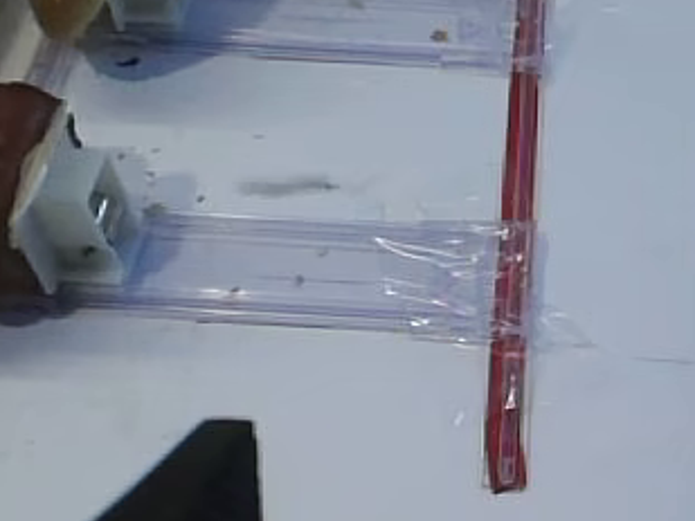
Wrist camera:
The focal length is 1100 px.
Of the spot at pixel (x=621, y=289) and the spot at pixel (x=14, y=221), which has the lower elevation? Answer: The spot at pixel (x=621, y=289).
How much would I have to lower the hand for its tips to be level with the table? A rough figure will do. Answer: Roughly 7 in.
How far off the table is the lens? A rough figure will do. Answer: Roughly 11 in.
